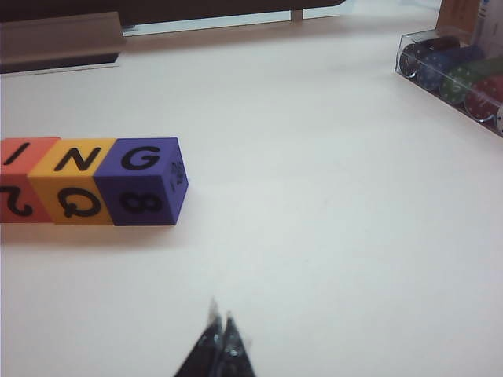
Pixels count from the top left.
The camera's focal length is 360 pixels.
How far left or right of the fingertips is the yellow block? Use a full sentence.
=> The side offset from the fingertips to the yellow block works out to 0.148 metres to the left.
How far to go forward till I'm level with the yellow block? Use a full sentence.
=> The forward offset of the yellow block from the gripper's fingertips along the approach axis is 0.179 metres.
